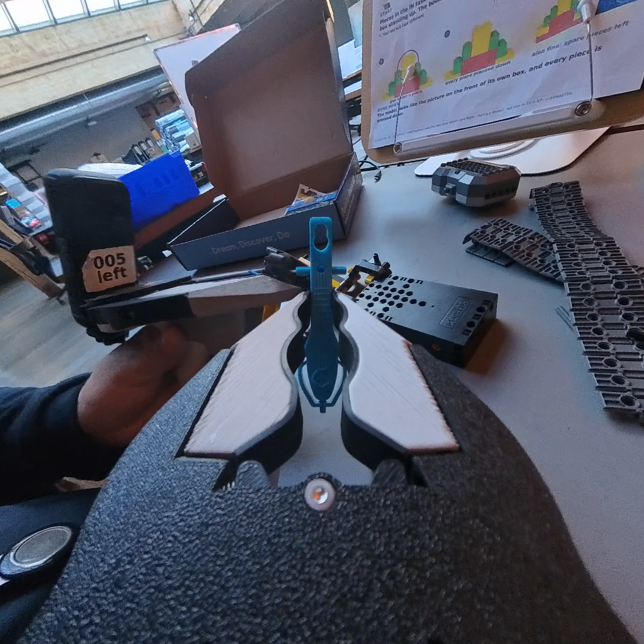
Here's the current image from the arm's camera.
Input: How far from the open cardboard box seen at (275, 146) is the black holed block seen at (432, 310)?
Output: 543 millimeters.
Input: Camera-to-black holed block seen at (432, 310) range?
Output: 208 millimeters.
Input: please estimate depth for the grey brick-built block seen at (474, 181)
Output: 300 millimeters.
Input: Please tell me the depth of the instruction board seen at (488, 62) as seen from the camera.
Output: 303 millimeters.
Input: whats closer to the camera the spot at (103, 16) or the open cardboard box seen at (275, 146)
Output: The open cardboard box seen at (275, 146).
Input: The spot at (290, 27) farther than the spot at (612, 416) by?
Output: 339 millimeters.
